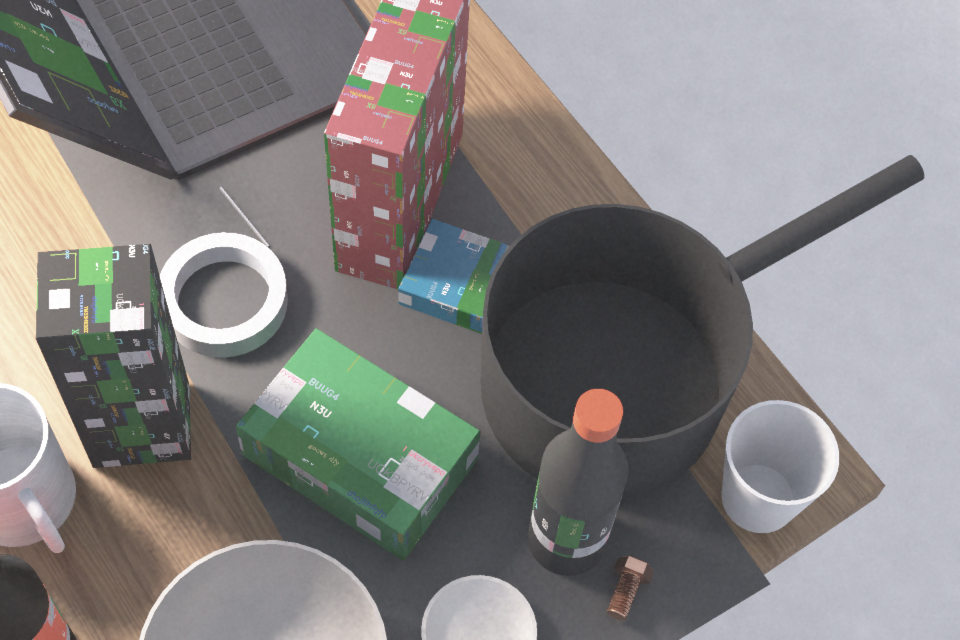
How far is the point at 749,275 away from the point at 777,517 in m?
0.18

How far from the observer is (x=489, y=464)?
1.24m

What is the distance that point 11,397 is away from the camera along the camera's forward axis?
3.780 ft

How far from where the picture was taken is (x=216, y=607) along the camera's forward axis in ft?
3.80

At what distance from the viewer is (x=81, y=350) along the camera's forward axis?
41.67 inches

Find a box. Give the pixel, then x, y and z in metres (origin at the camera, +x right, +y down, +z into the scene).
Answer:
[395, 135], at (-0.061, -0.132, 1.144)

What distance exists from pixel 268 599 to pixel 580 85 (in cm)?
147.9

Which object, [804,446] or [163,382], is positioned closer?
[163,382]

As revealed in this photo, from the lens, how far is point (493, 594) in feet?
3.88

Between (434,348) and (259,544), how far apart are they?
0.24 meters

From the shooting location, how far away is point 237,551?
1.14 metres

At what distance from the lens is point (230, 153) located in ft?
4.46

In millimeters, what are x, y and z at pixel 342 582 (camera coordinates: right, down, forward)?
(-99, 188, 1144)

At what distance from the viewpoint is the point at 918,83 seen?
252.6 cm

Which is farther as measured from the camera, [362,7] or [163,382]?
[362,7]

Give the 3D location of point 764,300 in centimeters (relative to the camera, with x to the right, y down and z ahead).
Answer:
(41.5, -2.8, 232.7)

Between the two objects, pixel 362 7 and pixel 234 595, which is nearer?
pixel 234 595

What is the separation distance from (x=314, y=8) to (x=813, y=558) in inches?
43.45
